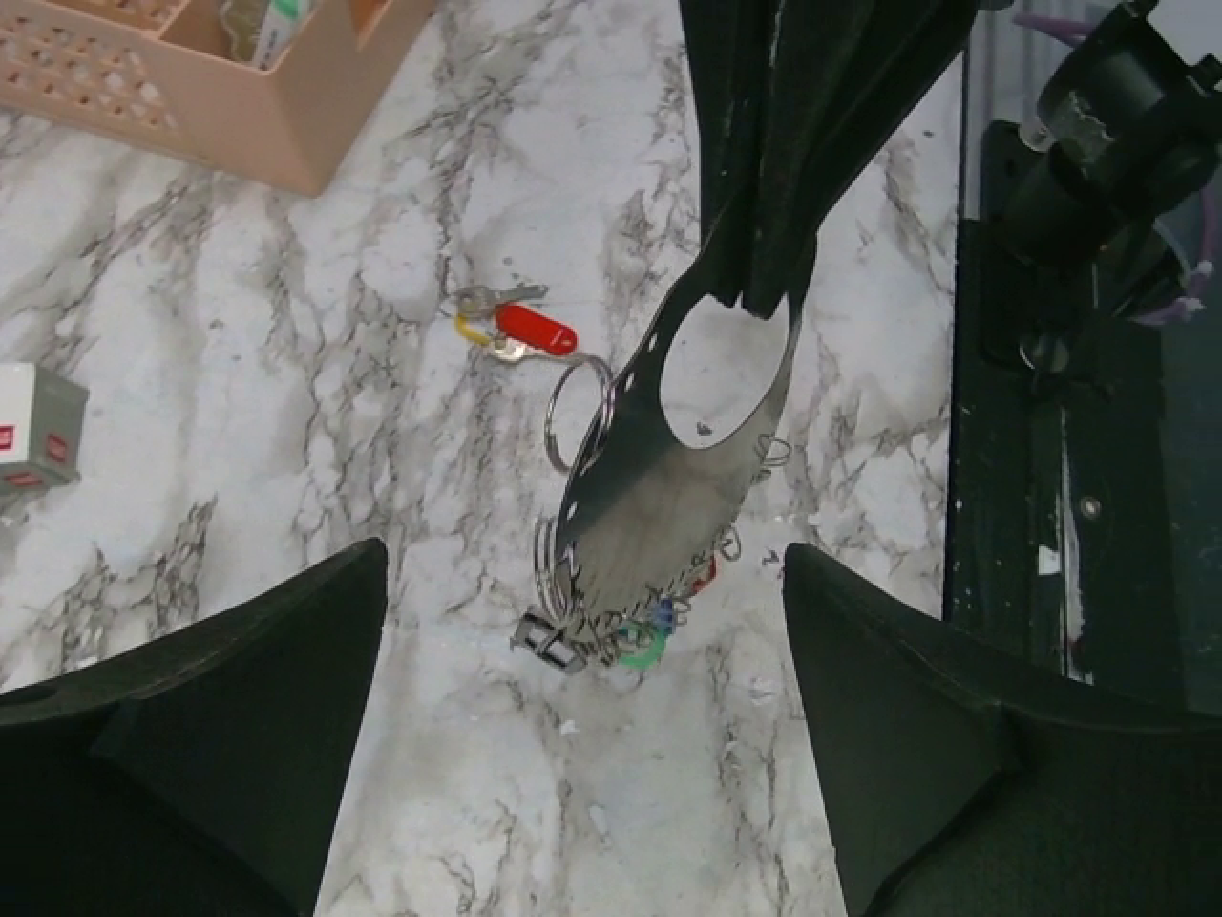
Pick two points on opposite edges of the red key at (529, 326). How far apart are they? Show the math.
True span ≈ 4.9 cm
Opposite edges: (497, 313), (576, 346)
Span in pixels = sqrt((576 - 497)^2 + (346 - 313)^2) = 86 px
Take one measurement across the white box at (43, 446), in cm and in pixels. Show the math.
True span ≈ 5.8 cm
Opposite edges: (43, 369), (43, 488)
Span in pixels = 488 - 369 = 119 px
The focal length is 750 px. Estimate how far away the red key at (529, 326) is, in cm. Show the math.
Distance = focal length * true span / span in pixels = 750 * 4.9 / 86 = 42.7 cm
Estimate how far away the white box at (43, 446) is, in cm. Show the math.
Distance = focal length * true span / span in pixels = 750 * 5.8 / 119 = 36.6 cm
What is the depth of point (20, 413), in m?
0.347
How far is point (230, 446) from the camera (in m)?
0.385
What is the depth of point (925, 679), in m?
0.083
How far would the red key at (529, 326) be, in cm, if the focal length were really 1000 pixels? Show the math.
Distance = focal length * true span / span in pixels = 1000 * 4.9 / 86 = 57.0 cm
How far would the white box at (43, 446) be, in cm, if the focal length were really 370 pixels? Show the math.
Distance = focal length * true span / span in pixels = 370 * 5.8 / 119 = 18.0 cm
